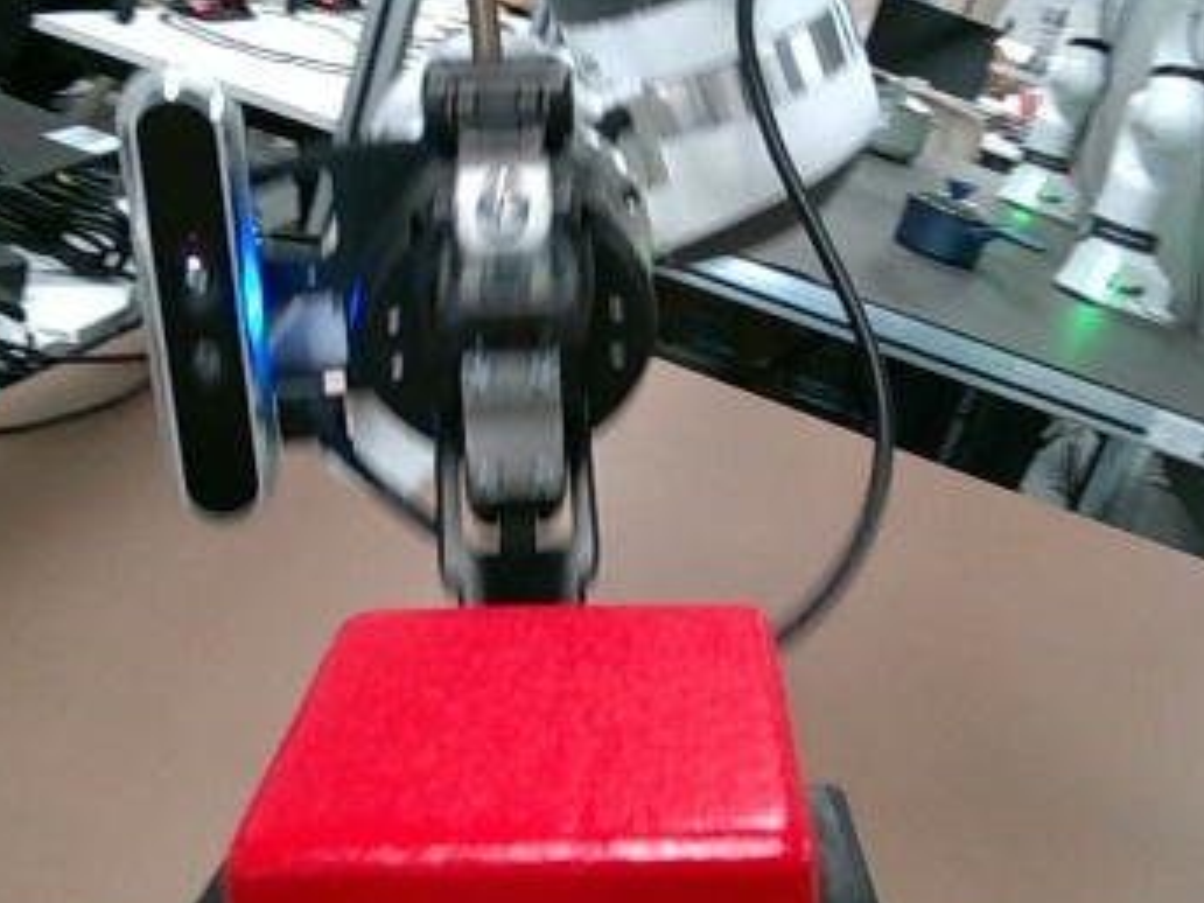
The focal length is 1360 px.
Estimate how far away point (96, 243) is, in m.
1.088
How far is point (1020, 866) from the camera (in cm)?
70.2
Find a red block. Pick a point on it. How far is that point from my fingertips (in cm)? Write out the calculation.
Where the fingertips would meet: pixel (552, 857), depth ≈ 16.4 cm
Red block: pixel (530, 880), depth ≈ 11.0 cm
Forward = object depth - fingertip depth = 11.0 - 16.4 = -5.4 cm
Right of the fingertips ≈ 0.2 cm
Down from the fingertips ≈ -1.9 cm
Straight-line distance = √(forward² + right² + down²) = √((-5.4)² + 0.2² + (-1.9)²) = 5.7 cm
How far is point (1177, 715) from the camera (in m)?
0.931
